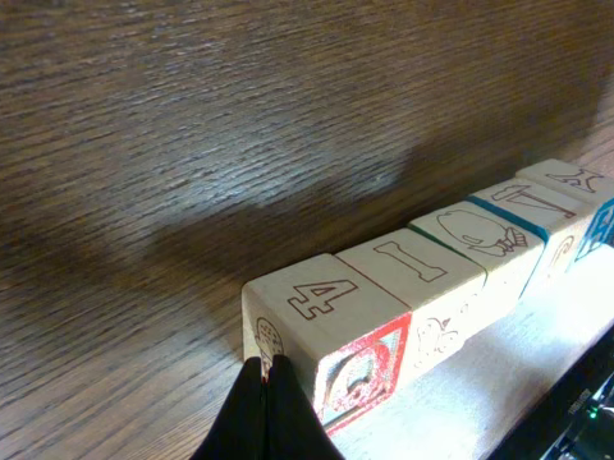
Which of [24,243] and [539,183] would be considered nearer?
[24,243]

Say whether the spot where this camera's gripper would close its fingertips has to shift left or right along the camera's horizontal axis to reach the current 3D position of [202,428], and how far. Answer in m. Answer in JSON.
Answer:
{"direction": "left", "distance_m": 0.021}

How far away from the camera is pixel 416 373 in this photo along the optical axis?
0.112 metres

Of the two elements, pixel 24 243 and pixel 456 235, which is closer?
pixel 24 243

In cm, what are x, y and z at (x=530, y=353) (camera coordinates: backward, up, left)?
(-32.8, -9.4, -16.8)

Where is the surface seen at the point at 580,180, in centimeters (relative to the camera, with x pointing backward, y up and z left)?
(-16.2, 1.8, -10.1)

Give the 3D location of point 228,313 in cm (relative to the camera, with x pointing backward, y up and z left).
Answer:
(-10.5, -2.1, 2.0)

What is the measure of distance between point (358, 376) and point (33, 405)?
6.9 cm

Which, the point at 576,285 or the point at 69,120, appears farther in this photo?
the point at 576,285

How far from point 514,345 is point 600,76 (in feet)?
0.580

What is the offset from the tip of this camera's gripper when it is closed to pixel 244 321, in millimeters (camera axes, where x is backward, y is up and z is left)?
(-15, 10, 7)

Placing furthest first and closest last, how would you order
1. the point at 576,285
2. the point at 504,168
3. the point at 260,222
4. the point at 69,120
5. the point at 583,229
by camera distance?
the point at 576,285 → the point at 504,168 → the point at 583,229 → the point at 260,222 → the point at 69,120

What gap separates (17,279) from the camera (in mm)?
69

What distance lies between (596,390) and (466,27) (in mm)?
493

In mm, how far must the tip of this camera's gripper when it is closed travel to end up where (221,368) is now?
23

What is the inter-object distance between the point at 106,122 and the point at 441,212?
0.348 feet

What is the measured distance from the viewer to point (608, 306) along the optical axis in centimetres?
45.5

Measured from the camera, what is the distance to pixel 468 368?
249mm

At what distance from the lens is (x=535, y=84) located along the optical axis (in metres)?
0.158

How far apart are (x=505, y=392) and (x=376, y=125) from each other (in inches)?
11.95

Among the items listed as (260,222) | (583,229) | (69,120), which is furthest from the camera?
(583,229)

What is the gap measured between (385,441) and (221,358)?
0.463 ft

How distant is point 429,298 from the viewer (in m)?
0.101

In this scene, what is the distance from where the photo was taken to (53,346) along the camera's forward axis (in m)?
0.078

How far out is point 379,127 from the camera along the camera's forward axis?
0.371 feet

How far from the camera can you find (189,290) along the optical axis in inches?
3.72

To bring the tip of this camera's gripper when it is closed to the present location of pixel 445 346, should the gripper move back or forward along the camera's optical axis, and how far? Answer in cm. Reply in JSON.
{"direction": "forward", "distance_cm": 2.2}
